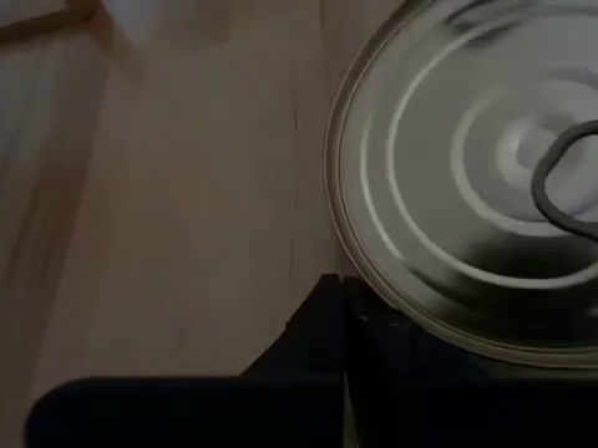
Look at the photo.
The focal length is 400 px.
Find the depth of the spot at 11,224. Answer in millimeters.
roughly 182 millimeters
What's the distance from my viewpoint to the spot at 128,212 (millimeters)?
roughly 167 millimeters
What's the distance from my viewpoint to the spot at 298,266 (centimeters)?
roughly 13.7 centimeters
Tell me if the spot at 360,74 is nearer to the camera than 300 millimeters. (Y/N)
Y
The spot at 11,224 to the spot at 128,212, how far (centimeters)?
roughly 6.0 centimeters
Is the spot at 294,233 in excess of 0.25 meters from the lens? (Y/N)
N
